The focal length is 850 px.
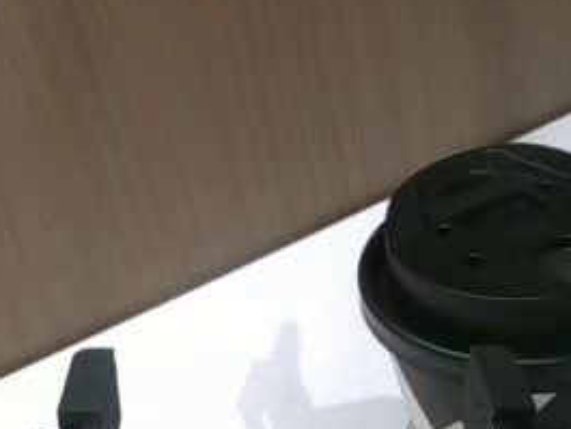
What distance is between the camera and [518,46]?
464mm

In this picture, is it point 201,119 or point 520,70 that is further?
point 520,70

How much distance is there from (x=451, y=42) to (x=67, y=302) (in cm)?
23.3

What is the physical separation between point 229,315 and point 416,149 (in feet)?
0.47

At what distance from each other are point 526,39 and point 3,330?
0.31m

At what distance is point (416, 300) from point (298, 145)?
215 mm

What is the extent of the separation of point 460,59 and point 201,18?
0.15 m

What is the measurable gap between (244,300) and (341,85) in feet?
0.38

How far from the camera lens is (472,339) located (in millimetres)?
205

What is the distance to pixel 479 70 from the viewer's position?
0.46 metres

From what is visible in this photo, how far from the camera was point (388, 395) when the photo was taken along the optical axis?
33.2cm

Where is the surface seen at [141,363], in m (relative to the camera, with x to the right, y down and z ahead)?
(-0.064, 0.066, 0.375)

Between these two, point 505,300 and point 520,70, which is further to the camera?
point 520,70

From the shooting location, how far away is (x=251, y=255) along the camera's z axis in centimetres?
43.2

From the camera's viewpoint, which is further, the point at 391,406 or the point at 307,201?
the point at 307,201

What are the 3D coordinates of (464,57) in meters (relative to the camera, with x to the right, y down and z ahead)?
(0.094, -0.083, 0.448)

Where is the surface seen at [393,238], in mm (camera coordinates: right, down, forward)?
(28, 6, 225)

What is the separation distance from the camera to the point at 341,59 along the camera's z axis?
0.41 meters

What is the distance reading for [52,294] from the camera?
0.39 m

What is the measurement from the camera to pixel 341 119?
0.43 meters

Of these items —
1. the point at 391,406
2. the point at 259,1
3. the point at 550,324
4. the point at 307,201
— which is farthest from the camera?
the point at 307,201

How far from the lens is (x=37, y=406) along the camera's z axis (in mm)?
371

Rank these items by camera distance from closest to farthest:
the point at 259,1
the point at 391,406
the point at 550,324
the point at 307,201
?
the point at 550,324 → the point at 391,406 → the point at 259,1 → the point at 307,201
